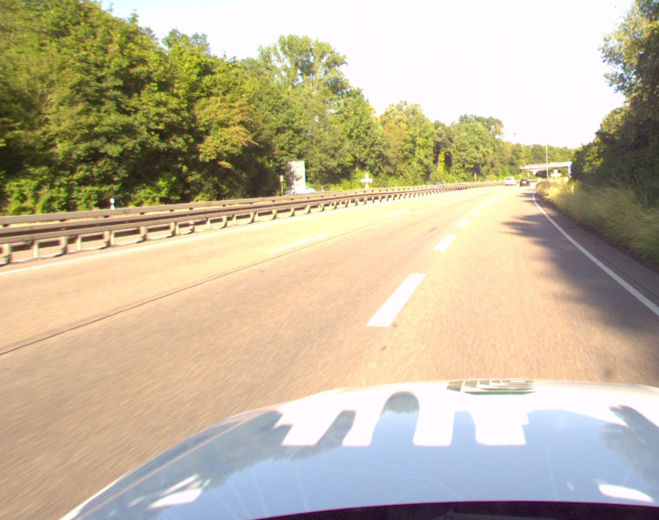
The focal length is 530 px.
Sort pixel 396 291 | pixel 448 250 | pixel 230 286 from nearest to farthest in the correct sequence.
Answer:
1. pixel 396 291
2. pixel 230 286
3. pixel 448 250

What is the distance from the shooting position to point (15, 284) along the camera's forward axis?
10286 millimetres

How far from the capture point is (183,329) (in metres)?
6.43

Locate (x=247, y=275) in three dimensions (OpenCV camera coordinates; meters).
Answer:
(-1.21, 0.22, 9.76)

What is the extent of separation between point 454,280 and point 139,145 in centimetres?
3563

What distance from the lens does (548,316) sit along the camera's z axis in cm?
568

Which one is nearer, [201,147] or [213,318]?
[213,318]

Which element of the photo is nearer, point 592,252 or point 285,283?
point 285,283

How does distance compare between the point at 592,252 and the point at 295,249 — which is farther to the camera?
the point at 295,249

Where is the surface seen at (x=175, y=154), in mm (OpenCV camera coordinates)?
(-11047, -8159, 45006)

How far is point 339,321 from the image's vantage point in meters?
6.36

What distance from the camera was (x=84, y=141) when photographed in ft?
125

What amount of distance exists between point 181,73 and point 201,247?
121 feet

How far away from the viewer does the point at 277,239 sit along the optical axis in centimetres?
1559

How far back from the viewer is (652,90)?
893 inches

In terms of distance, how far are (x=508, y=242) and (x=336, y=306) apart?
7.04 metres

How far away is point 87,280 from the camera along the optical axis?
10175mm

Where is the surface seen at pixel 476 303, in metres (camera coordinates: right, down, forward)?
(1.83, 0.57, 6.54)

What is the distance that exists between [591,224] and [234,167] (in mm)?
42535

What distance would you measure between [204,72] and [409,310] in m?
50.7

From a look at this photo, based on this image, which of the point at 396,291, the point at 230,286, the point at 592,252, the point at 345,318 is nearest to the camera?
the point at 345,318

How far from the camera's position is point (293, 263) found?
35.8 feet

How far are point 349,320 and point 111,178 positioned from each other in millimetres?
37366
